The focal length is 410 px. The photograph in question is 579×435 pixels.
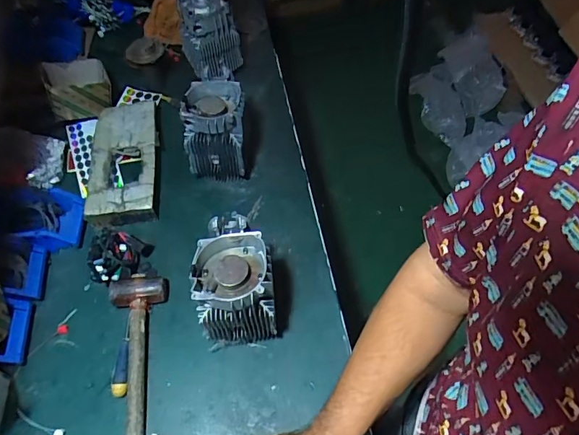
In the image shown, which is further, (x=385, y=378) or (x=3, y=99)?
(x=3, y=99)

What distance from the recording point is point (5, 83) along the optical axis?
104.3 cm

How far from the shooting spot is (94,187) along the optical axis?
0.875 metres

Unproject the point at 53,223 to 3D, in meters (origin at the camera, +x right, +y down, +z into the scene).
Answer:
(-0.507, 0.012, 0.877)

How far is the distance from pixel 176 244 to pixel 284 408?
0.396 metres

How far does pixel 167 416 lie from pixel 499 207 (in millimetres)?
633

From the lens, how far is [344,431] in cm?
44.3

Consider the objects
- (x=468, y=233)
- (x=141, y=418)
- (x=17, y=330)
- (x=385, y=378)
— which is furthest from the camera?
(x=17, y=330)

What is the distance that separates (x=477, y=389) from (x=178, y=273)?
2.181 ft

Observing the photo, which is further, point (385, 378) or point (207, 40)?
point (207, 40)

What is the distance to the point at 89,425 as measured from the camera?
26.65 inches

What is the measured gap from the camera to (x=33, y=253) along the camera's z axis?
2.669 feet

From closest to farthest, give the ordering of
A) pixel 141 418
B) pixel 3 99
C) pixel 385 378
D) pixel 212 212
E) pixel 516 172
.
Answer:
pixel 516 172 < pixel 385 378 < pixel 141 418 < pixel 212 212 < pixel 3 99

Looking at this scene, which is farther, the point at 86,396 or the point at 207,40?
the point at 207,40

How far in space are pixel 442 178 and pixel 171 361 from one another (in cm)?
185.5

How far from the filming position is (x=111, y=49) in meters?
1.266

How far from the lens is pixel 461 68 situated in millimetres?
2182

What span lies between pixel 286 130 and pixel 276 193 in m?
0.167

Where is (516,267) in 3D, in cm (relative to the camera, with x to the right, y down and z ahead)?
(14.8, 3.3, 27.0)

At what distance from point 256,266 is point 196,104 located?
384 mm

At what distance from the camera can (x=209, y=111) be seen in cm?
81.3

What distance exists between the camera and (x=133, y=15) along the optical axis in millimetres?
1316

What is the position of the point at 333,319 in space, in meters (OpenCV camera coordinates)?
(0.083, 0.194, 0.784)
